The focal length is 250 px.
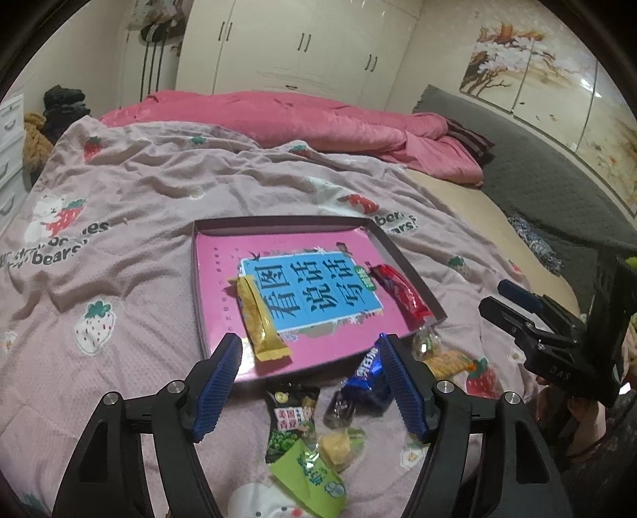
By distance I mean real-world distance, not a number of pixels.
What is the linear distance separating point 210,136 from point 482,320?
706mm

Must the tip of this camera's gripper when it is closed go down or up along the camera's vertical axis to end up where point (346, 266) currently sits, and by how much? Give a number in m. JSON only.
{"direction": "up", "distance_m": 0.044}

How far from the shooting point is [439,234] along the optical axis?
19.04 inches

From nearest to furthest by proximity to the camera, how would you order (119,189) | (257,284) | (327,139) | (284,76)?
(257,284)
(119,189)
(327,139)
(284,76)

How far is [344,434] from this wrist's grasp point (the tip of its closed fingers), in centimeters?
11.8

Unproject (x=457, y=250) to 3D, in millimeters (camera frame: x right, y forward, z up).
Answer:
(303, 453, 47)

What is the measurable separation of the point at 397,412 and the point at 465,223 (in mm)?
555

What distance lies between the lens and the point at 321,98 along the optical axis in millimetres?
1261

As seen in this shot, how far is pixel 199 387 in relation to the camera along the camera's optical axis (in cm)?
7.3

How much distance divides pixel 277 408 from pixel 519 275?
63.9cm

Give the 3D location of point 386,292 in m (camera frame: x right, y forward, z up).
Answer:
(0.106, 0.345, -0.029)

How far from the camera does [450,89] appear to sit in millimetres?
1549

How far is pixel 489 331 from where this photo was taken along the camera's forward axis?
0.335 meters

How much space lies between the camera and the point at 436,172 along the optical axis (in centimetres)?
100.2

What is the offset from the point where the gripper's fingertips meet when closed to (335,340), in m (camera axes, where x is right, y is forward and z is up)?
(0.025, 0.136, -0.041)

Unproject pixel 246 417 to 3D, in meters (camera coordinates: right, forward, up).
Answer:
(-0.059, 0.183, -0.127)

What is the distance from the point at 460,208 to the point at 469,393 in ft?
2.472

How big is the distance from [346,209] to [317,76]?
2.474 meters

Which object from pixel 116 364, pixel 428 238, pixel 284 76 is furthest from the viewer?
pixel 284 76

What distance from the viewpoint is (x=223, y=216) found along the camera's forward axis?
1.187 ft

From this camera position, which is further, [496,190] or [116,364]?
[496,190]

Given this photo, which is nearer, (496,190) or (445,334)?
(445,334)

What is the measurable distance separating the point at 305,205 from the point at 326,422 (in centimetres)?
37.4

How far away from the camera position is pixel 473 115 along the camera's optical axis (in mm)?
1279

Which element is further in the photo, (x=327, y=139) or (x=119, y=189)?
(x=327, y=139)

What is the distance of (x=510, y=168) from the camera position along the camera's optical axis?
3.583 ft

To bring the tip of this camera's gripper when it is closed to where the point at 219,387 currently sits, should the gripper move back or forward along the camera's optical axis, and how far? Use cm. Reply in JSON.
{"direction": "back", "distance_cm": 4.7}
